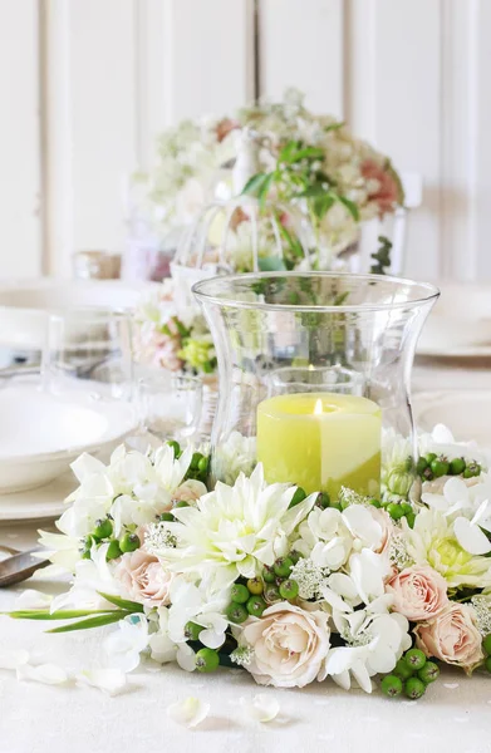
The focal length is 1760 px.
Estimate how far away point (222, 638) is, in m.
0.945
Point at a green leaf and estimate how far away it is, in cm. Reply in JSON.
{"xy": [57, 614], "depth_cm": 99.4}
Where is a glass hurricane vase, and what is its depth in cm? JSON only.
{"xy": [317, 378], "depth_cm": 102.0}
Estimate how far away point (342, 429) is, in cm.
99.8
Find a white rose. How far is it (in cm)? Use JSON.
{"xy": [286, 645], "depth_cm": 93.3}
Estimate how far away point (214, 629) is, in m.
0.943
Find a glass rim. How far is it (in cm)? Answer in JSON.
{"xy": [314, 306], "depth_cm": 98.0}
